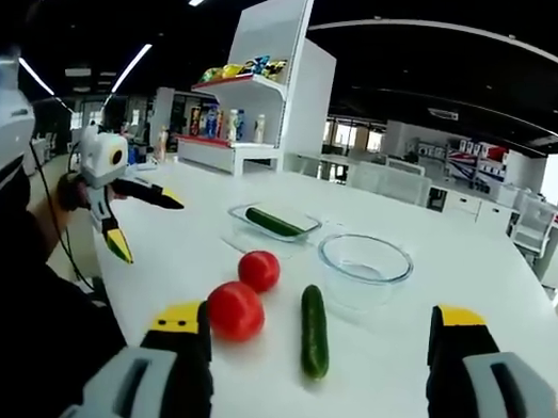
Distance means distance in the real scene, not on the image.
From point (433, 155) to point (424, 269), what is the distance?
19.910 feet

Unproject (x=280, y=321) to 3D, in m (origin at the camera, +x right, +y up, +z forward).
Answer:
(-0.003, -0.158, 0.289)

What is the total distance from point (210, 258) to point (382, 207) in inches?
29.49

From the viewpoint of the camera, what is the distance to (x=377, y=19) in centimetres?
194.2

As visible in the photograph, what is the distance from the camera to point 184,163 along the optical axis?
133.6cm

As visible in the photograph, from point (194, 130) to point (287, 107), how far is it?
68.6cm

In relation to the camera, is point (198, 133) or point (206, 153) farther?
point (198, 133)

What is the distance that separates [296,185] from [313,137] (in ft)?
8.323

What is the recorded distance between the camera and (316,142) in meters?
3.511

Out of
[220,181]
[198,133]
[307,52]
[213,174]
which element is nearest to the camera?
[220,181]

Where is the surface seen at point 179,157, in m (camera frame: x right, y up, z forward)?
(-0.743, 0.367, 1.515)

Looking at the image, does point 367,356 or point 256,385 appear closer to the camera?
point 256,385

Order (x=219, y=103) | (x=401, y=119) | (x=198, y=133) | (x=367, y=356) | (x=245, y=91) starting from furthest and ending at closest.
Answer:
(x=401, y=119) > (x=219, y=103) > (x=198, y=133) > (x=245, y=91) > (x=367, y=356)

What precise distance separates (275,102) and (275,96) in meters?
0.042

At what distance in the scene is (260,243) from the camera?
505 mm

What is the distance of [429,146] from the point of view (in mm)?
4901

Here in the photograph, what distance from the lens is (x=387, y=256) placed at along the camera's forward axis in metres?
0.399

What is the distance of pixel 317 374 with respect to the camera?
0.187 metres

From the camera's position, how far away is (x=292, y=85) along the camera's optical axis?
1254 mm

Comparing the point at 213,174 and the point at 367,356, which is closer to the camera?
the point at 367,356

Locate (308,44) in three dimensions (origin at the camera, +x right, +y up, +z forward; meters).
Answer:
(0.334, 2.385, 2.600)

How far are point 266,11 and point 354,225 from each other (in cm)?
170.9

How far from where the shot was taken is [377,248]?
419 millimetres
